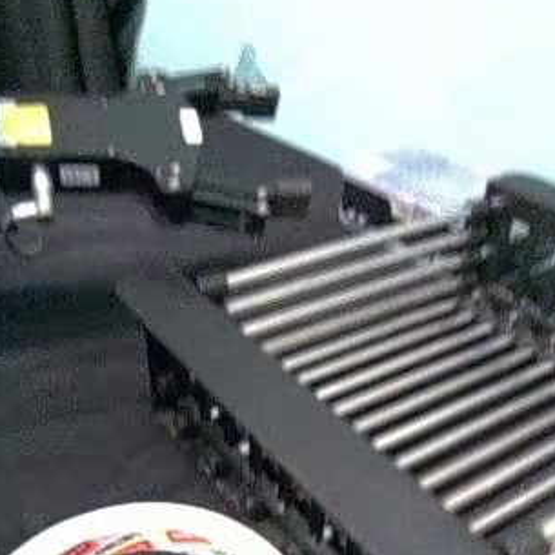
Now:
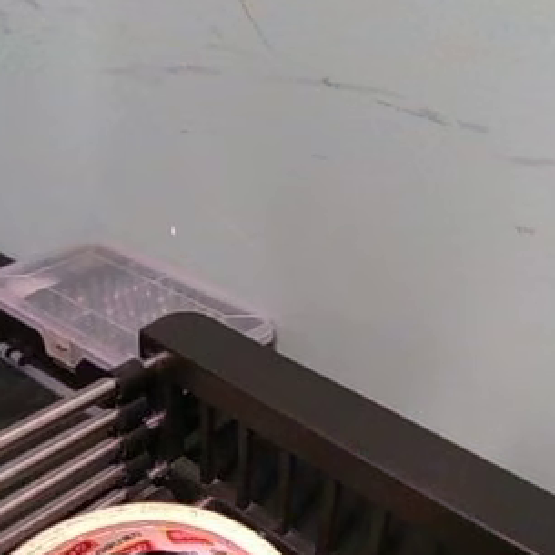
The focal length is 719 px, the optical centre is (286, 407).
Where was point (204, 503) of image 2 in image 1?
[514, 315]
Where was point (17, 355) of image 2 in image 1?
[363, 221]
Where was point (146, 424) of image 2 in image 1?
[480, 252]
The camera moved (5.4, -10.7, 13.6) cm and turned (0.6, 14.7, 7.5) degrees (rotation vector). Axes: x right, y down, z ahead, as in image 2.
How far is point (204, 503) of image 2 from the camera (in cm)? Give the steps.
Match in image 1: (514, 315)
Lens distortion: small
With the camera's turn undone = (514, 315) rotated by (-0.6, -14.7, -7.5) degrees = (310, 311)
Disparity in y = 311 - 503 = -192 px
Pixels from centre = 311 - 407 = -96 px
Depth = (focal length · move down - pixels from centre · move ahead) / disparity = (719 · (-10.7) - (-96) · 13.6) / (-192) = (-7693.3 - (-1305.6)) / (-192) = -6387.7 / (-192) = 33.3 cm
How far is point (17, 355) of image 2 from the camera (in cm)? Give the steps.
Match in image 1: (363, 221)
Lens distortion: small
With the camera's turn undone = (363, 221) rotated by (-0.6, -14.7, -7.5) degrees = (153, 231)
Disparity in x = 153 - 17 = 136 px
Pixels from centre = 153 - 286 = -133 px
Depth = (focal length · move right - pixels from centre · move ahead) / disparity = (719 · 5.4 - (-133) · 13.6) / 136 = (3882.6 - (-1808.8)) / 136 = 5691.4 / 136 = 41.8 cm
